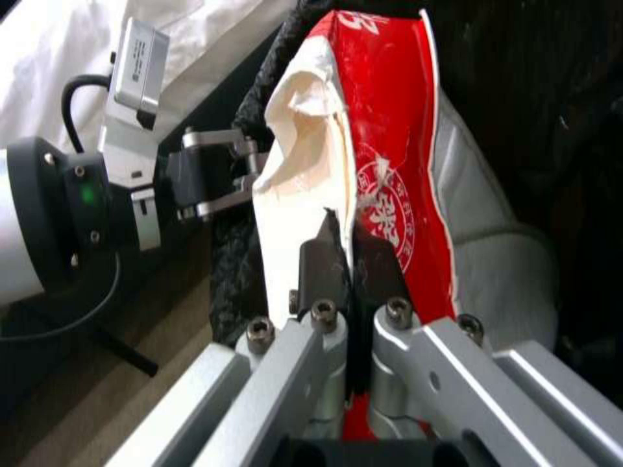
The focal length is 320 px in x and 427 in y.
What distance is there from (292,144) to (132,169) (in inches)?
4.40

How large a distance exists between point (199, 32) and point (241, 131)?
1.180 ft

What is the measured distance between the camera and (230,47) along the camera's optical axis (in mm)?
530

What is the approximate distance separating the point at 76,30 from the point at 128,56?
1.248 feet

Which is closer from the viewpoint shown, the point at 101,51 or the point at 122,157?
the point at 122,157

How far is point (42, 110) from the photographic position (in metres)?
0.463

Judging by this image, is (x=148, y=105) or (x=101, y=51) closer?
(x=148, y=105)

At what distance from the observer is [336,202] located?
0.133 meters

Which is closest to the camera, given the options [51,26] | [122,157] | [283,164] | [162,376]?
[283,164]

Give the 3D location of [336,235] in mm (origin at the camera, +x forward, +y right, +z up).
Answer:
(123, 9, -1)

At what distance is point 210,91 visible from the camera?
0.555 m

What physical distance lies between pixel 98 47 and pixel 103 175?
37.9 cm

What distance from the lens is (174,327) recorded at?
820 millimetres

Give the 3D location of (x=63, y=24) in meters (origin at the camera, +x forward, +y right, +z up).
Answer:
(0.453, -0.360, 0.225)

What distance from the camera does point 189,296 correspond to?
2.701 ft

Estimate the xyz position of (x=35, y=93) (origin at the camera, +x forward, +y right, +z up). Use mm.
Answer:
(458, -406, 151)

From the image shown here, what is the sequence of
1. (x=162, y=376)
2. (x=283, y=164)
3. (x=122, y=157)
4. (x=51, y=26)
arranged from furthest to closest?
(x=162, y=376) → (x=51, y=26) → (x=122, y=157) → (x=283, y=164)

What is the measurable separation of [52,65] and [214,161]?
1.435 ft

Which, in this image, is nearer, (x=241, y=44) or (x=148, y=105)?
(x=148, y=105)

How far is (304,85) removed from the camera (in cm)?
13.5

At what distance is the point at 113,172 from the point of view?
190mm

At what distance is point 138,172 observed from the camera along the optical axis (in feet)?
0.640
